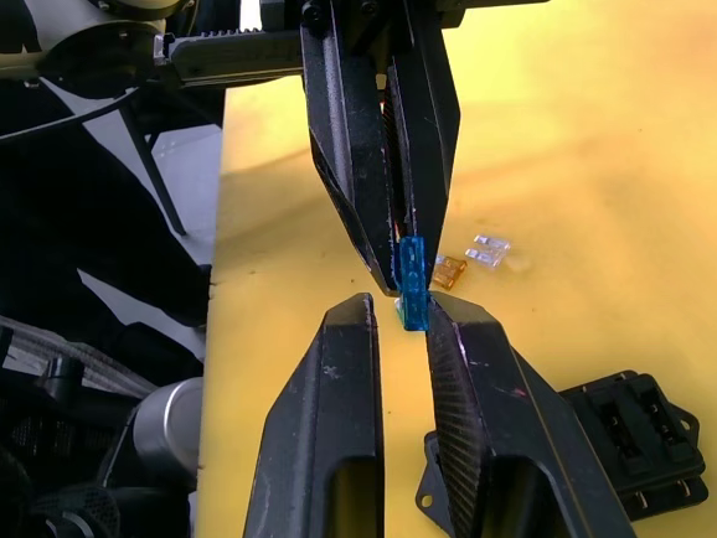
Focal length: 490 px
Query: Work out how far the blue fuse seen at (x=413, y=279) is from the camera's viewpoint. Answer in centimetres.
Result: 9.3cm
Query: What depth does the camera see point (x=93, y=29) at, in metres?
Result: 0.226m
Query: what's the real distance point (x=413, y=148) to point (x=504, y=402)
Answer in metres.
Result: 0.056m
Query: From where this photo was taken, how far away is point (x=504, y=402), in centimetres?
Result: 6.4cm
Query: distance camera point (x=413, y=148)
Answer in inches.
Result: 3.9in
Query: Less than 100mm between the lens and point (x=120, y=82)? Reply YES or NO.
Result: NO
